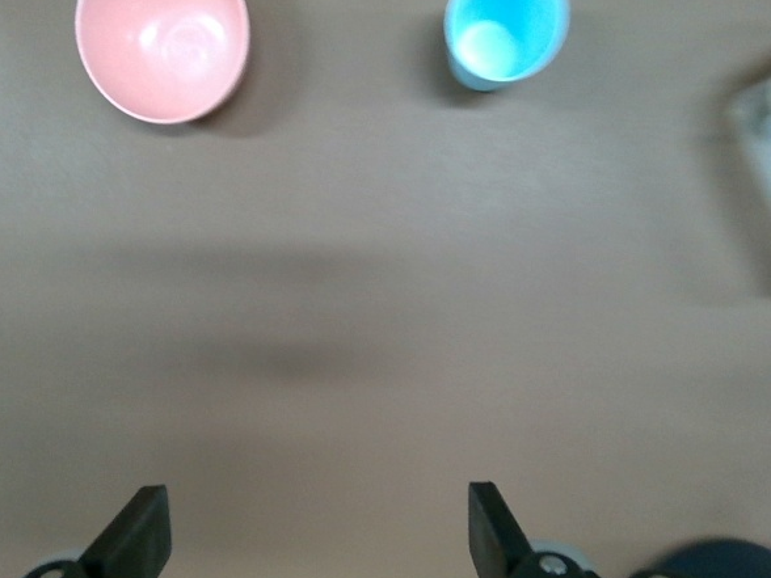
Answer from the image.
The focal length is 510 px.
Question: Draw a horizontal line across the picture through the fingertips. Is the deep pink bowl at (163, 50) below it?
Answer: no

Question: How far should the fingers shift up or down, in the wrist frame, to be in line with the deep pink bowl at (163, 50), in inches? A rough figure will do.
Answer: up: 10

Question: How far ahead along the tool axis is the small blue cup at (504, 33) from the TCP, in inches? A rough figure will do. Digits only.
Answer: 11

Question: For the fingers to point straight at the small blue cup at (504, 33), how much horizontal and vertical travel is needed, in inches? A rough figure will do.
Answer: right: 5, up: 10

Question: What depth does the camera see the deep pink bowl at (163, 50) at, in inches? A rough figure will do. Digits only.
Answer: 17

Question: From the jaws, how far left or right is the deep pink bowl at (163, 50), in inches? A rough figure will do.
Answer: left: 6

